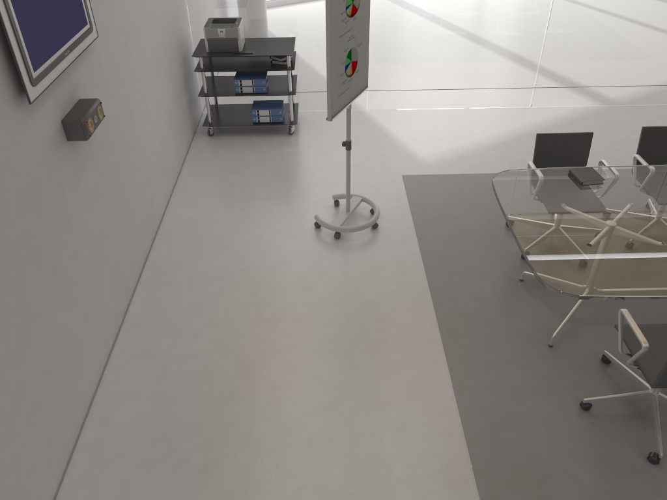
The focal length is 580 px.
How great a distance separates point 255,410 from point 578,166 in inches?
107

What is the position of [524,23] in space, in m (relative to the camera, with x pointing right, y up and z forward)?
(2.00, 2.38, 6.06)

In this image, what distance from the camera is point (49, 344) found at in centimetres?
284

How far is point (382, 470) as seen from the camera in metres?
2.97

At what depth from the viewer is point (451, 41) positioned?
6158 mm

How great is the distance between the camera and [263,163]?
5.62 meters

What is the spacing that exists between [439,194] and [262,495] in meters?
3.09

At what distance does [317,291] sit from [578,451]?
1.91 metres

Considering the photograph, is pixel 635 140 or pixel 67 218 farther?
pixel 635 140

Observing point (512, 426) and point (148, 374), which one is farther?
point (148, 374)

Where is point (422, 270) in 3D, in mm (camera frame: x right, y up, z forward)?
(657, -152, 4267)

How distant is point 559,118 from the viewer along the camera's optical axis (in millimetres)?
6385

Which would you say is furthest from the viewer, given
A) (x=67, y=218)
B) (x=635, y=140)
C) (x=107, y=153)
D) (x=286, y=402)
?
(x=635, y=140)

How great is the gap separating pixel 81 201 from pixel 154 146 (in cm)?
153

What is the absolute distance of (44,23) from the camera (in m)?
2.75

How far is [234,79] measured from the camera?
18.9 ft

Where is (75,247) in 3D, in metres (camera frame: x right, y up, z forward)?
(-1.41, 0.01, 3.16)

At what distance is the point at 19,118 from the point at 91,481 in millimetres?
1809

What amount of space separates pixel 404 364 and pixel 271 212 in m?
1.96

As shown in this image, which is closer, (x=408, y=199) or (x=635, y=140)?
(x=408, y=199)

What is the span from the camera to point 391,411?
3255 millimetres

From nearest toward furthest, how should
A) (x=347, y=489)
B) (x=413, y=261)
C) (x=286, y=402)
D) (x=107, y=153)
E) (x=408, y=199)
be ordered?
(x=347, y=489), (x=286, y=402), (x=107, y=153), (x=413, y=261), (x=408, y=199)

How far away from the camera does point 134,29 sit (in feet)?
13.9
